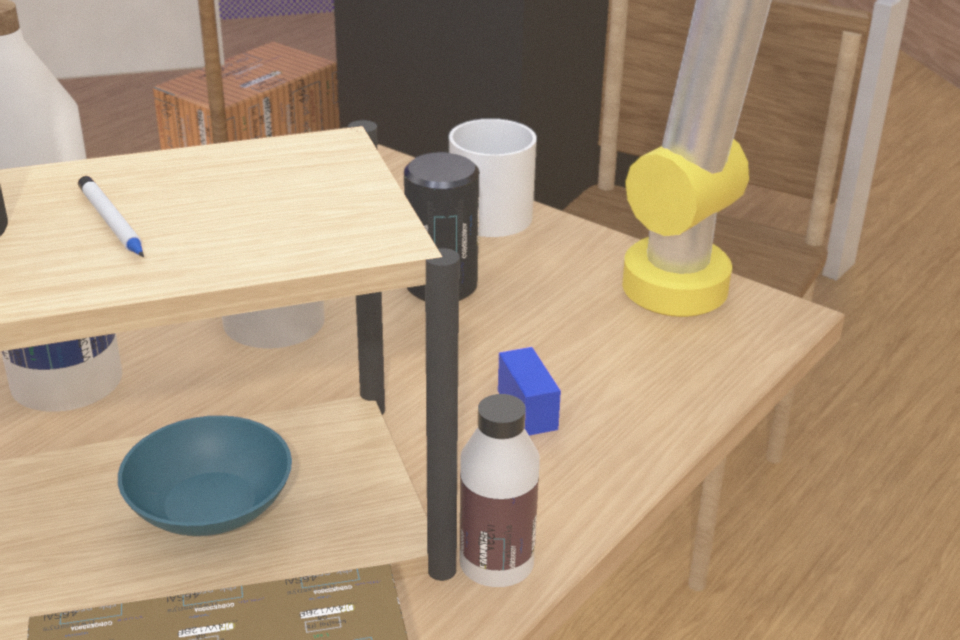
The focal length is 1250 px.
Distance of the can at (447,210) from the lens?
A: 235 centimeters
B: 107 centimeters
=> B: 107 centimeters
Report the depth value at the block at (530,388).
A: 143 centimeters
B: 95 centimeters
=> B: 95 centimeters
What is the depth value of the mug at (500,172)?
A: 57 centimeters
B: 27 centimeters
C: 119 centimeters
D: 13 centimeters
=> C: 119 centimeters
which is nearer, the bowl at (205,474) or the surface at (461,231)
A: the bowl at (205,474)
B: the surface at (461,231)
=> A: the bowl at (205,474)
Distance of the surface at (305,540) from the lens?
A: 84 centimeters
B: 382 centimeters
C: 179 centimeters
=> A: 84 centimeters
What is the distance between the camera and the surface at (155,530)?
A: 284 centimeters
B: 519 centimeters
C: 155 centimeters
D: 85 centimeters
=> D: 85 centimeters
